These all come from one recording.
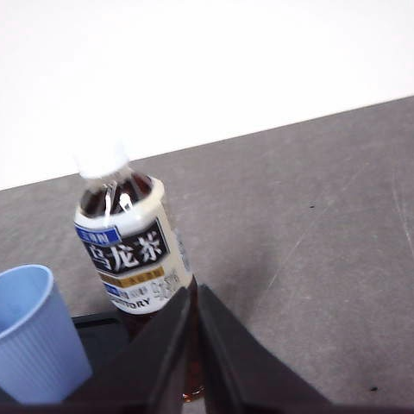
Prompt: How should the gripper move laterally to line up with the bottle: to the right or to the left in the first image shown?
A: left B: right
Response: A

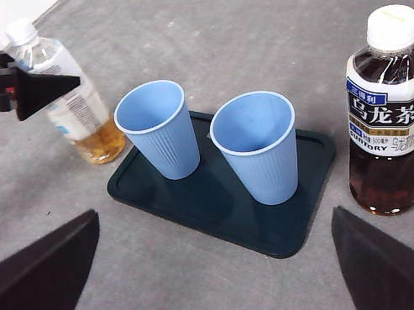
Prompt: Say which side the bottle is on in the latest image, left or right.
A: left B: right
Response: B

